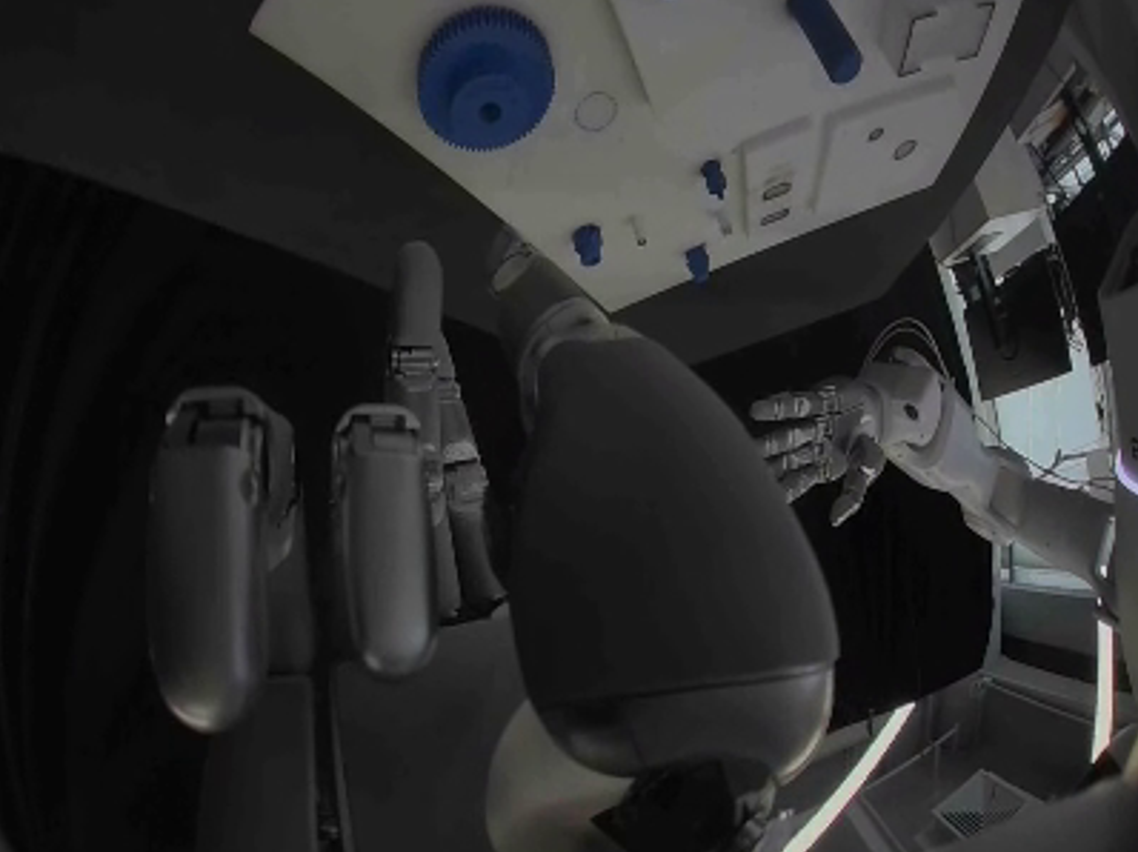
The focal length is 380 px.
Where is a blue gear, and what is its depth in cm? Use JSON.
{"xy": [484, 78], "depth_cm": 13.0}
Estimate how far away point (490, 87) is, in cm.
13.3
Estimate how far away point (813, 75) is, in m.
0.152
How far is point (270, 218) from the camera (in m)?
0.194
